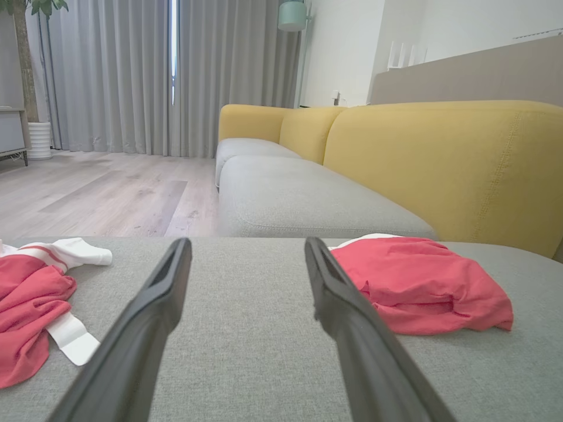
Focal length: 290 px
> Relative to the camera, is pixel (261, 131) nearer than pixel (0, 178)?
Nope.
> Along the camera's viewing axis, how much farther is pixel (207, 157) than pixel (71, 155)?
Approximately 0.69 m.
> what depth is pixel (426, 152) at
Approximately 0.94 m.
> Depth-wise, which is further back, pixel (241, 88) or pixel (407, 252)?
Pixel (241, 88).
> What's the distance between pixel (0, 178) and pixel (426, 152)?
Approximately 2.68 m.
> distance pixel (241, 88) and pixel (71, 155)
Approximately 2.11 m.
